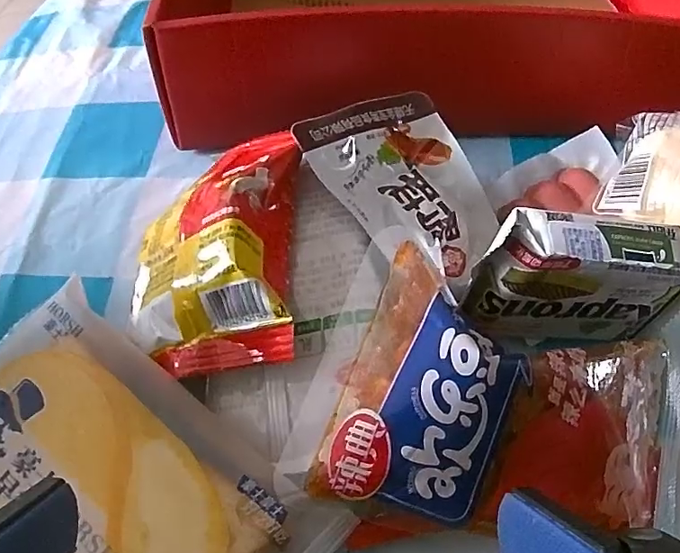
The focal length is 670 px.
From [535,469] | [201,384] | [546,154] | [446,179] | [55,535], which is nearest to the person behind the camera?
[55,535]

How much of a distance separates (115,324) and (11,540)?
0.501 ft

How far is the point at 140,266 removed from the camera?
24.4 cm

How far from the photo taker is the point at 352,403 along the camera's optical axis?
7.58 inches

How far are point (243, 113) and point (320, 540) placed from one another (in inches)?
7.18

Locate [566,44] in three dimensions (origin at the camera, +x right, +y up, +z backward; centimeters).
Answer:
(9.7, 10.0, -26.5)

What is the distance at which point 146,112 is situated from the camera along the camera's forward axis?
0.326m

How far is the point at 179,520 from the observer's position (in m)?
0.186

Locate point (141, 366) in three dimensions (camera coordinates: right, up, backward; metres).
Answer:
(-0.066, -0.029, -0.217)

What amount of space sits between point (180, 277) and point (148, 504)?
0.075 meters

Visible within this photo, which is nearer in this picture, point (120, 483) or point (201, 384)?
point (120, 483)

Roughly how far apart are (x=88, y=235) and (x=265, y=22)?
117 mm

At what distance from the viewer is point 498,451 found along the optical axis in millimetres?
188

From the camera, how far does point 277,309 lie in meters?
0.203

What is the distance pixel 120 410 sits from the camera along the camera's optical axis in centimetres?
20.4

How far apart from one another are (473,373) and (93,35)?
0.320 meters

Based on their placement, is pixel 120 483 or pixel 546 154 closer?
pixel 120 483

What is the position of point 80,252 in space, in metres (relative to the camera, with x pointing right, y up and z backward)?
(-0.110, 0.012, -0.272)

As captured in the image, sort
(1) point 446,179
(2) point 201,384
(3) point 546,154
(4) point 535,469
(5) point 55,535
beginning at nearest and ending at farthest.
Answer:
1. (5) point 55,535
2. (4) point 535,469
3. (2) point 201,384
4. (1) point 446,179
5. (3) point 546,154

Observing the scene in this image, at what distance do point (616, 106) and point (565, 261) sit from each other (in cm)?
14.4

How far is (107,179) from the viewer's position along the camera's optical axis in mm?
298

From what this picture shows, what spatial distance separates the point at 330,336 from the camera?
0.701 feet

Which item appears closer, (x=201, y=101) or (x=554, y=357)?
(x=554, y=357)
